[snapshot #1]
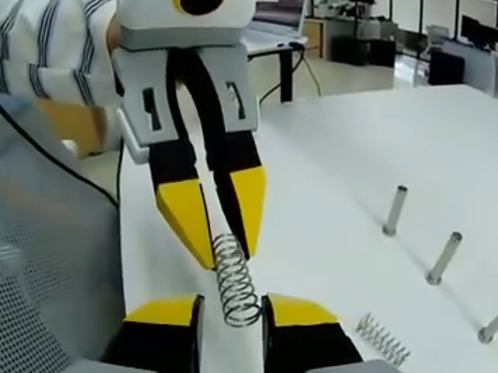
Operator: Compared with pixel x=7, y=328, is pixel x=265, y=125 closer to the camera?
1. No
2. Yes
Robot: 1. No
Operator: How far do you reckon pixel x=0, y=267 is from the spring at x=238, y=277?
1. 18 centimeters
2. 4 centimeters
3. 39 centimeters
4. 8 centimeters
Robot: 1. 18 centimeters
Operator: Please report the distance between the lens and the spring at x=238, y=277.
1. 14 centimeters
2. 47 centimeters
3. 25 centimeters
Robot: 1. 14 centimeters
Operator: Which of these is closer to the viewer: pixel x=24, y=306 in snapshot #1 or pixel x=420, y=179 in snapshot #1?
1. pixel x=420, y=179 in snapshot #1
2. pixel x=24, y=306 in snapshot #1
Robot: 2. pixel x=24, y=306 in snapshot #1
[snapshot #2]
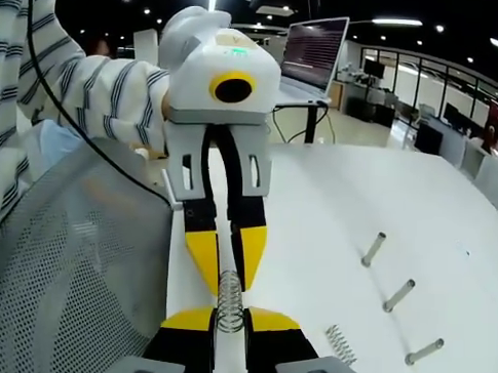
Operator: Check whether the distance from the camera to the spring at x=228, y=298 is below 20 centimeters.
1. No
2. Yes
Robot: 2. Yes
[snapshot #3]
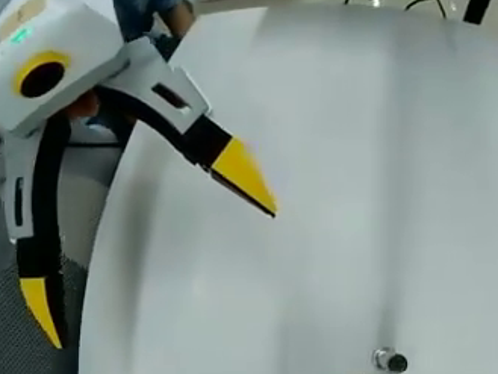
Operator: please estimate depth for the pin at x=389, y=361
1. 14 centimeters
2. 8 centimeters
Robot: 1. 14 centimeters
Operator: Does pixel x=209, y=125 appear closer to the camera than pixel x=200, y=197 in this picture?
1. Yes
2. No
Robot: 1. Yes
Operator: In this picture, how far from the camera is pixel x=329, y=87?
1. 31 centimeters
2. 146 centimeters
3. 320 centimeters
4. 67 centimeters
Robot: 1. 31 centimeters
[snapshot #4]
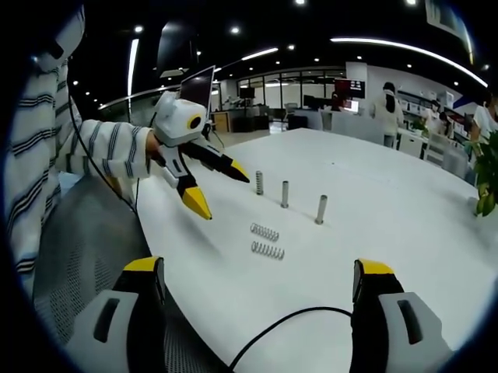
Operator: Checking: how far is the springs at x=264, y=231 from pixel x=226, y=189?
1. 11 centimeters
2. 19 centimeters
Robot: 2. 19 centimeters
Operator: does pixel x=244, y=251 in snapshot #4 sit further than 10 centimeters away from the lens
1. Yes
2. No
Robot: 1. Yes
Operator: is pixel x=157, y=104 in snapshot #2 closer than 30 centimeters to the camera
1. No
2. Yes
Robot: 2. Yes
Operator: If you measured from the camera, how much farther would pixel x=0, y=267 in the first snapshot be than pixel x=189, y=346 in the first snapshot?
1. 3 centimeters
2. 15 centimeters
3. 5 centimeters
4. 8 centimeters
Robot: 4. 8 centimeters
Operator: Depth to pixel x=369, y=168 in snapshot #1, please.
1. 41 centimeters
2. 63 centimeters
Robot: 1. 41 centimeters
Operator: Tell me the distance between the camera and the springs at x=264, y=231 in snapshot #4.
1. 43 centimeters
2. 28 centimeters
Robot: 2. 28 centimeters
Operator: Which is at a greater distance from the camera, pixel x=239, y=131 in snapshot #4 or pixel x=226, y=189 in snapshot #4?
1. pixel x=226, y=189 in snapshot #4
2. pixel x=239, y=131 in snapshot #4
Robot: 2. pixel x=239, y=131 in snapshot #4
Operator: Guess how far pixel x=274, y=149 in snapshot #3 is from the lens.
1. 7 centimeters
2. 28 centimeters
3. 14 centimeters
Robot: 2. 28 centimeters
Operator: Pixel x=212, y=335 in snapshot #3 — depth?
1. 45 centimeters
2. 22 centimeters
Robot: 2. 22 centimeters
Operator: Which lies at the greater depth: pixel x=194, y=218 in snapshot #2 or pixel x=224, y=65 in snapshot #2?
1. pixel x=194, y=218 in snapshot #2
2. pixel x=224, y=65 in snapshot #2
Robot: 1. pixel x=194, y=218 in snapshot #2
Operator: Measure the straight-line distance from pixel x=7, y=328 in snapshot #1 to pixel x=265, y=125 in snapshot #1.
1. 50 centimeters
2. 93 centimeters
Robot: 1. 50 centimeters
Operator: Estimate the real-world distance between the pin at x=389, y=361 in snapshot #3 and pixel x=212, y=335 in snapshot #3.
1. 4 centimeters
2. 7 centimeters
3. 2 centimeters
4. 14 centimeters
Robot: 4. 14 centimeters
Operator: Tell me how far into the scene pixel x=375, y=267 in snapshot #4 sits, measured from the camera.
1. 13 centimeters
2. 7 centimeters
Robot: 2. 7 centimeters
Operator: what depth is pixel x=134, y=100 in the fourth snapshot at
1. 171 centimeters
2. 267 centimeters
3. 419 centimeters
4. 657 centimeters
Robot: 3. 419 centimeters
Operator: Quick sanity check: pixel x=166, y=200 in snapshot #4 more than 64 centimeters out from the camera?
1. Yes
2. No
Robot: 2. No
